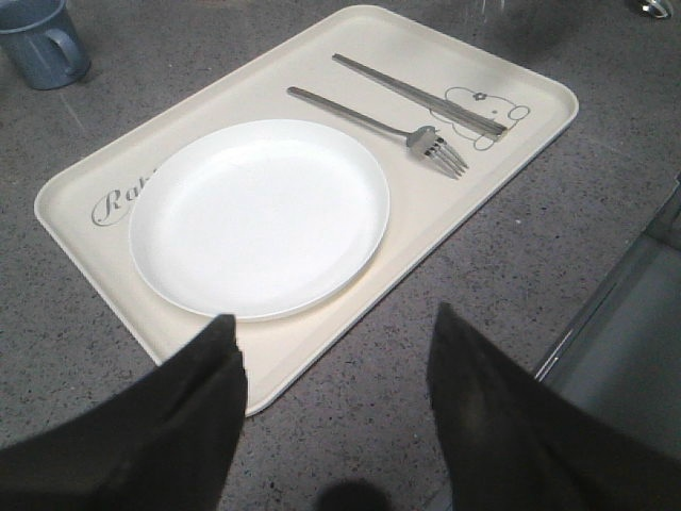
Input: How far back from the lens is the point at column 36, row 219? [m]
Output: about 0.409 m
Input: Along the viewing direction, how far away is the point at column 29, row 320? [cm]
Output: about 35.0 cm
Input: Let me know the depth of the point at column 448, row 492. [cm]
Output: about 26.6 cm
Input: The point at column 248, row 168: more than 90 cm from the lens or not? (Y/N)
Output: N
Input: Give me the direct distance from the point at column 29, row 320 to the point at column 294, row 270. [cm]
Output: about 17.9 cm
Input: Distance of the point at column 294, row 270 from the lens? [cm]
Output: about 35.2 cm
